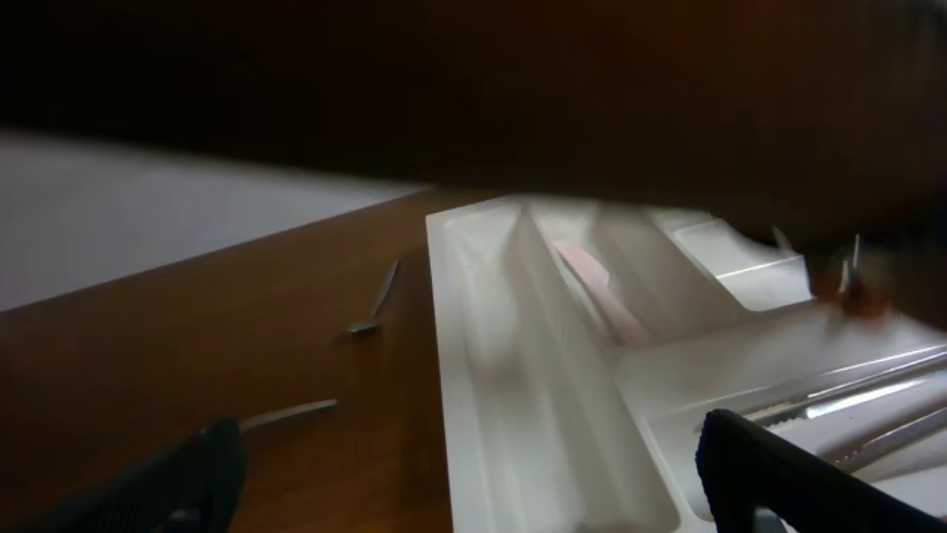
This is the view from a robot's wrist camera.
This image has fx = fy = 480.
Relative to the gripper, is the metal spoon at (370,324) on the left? yep
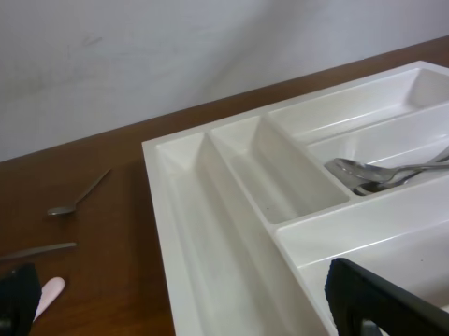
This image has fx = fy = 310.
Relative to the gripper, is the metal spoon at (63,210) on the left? yep
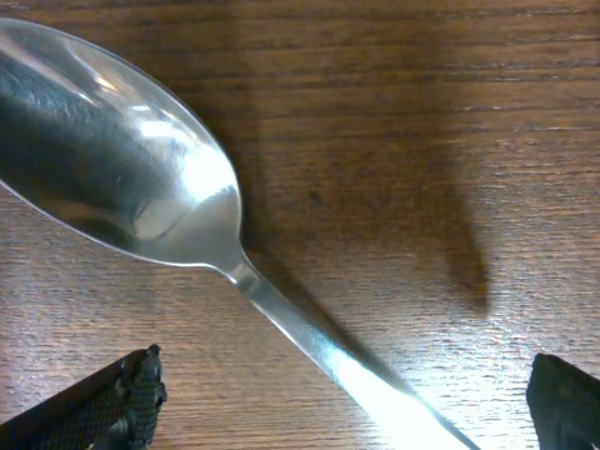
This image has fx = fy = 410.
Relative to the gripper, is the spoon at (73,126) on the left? yep
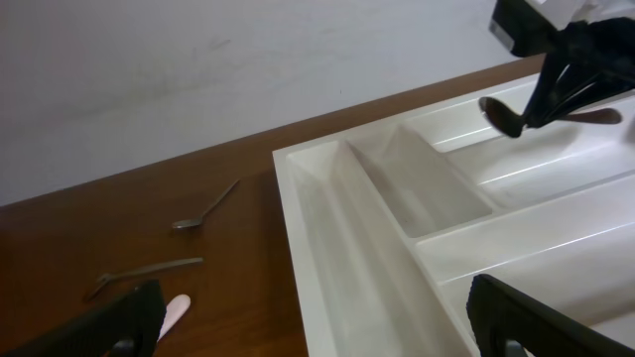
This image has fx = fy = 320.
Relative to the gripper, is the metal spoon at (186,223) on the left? yep
